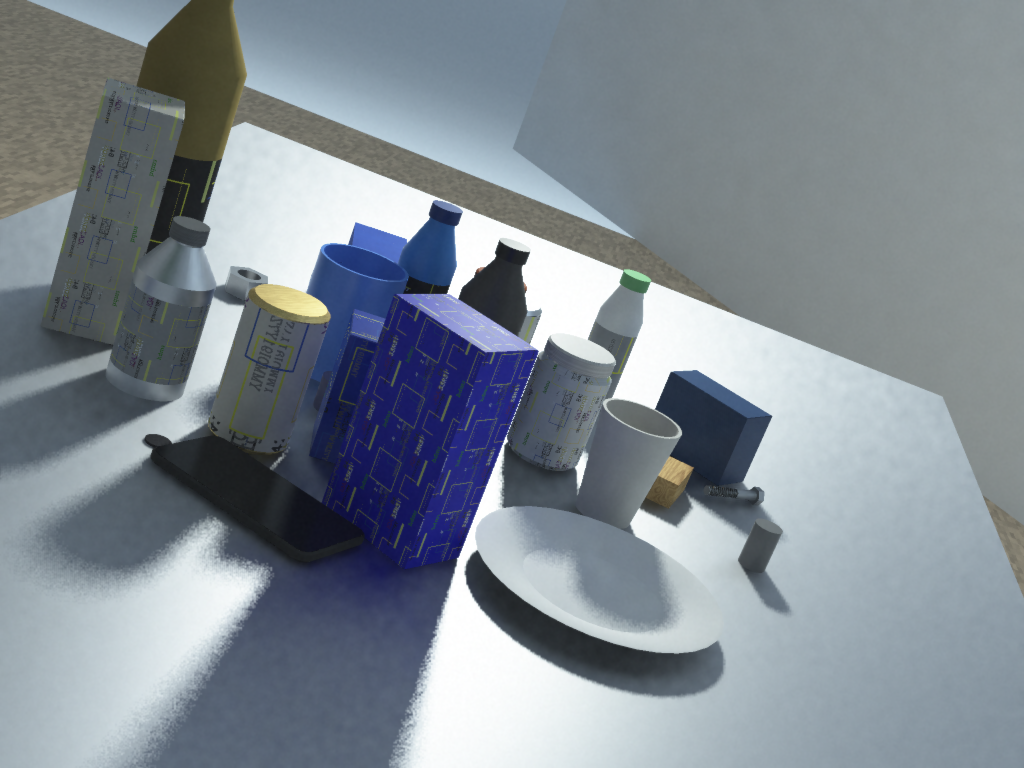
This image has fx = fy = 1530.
| foreground pick, the surface at x=536, y=369 vs the can at x=268, y=368 | the can at x=268, y=368 |
| the cylinder at x=760, y=545 camera distance | 133 centimeters |
| further back: the surface at x=202, y=376 or the block at x=712, y=426 | the block at x=712, y=426 |
